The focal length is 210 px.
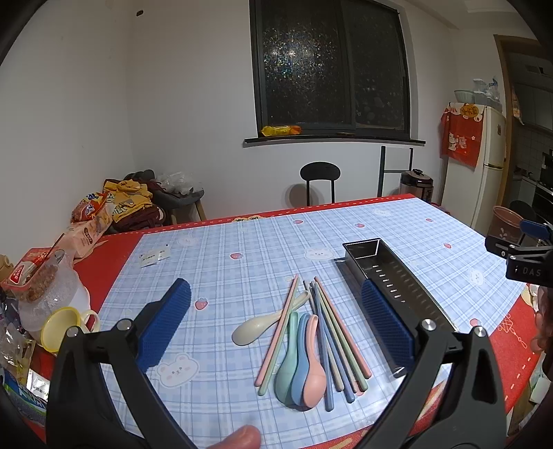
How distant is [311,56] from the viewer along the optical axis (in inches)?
47.07

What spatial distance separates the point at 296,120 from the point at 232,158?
529 millimetres

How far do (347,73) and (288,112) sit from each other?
60.7cm

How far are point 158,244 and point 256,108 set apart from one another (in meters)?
1.08

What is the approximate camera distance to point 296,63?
3.943ft

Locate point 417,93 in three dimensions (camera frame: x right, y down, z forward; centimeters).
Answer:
(125.3, -113.9, 132.8)

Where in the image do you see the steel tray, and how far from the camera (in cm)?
(397, 287), 35.0 cm

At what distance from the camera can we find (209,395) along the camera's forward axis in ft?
0.64

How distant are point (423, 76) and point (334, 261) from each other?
2.01 meters

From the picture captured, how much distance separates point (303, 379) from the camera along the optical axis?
0.646ft

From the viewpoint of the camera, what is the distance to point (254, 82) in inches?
45.39

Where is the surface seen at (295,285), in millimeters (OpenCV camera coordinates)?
(36, 121, 388)

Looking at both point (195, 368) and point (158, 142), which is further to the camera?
point (158, 142)

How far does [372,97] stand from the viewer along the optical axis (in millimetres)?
1417

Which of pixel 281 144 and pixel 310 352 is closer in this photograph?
pixel 310 352

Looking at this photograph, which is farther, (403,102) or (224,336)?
(403,102)

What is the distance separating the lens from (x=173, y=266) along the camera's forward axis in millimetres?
456

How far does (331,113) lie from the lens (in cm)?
141.0
